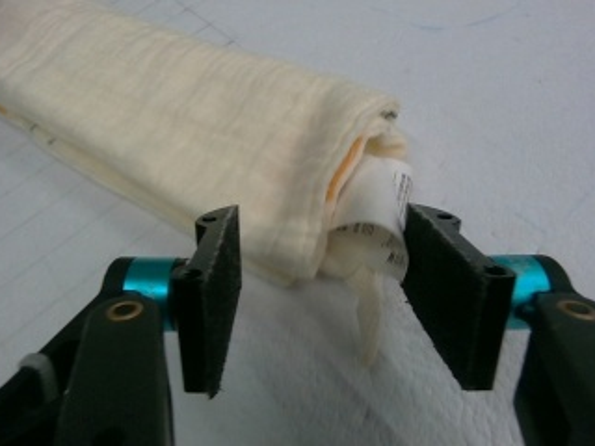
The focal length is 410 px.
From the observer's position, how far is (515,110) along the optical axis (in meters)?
0.156

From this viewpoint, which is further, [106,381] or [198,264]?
[198,264]

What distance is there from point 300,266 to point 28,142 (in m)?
0.141

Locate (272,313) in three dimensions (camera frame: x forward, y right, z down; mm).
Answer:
(127, -8, 28)

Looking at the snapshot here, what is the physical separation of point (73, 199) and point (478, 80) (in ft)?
0.553

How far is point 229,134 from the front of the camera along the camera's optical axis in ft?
0.456

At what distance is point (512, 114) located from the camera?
155mm

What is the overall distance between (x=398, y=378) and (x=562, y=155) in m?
0.098

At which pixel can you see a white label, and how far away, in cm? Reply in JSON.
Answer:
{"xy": [383, 199], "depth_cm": 9.6}

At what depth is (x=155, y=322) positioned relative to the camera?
2.51 inches

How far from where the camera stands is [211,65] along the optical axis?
15.1 cm

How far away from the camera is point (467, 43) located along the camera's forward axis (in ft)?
0.575

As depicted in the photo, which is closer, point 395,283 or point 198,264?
point 198,264

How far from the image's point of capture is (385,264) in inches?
3.97

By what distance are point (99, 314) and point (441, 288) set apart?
0.064 meters

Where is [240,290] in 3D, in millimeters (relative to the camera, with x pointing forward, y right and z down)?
(131, -19, 22)

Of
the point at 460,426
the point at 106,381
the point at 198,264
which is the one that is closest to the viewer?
the point at 106,381

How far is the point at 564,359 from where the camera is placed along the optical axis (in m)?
0.058
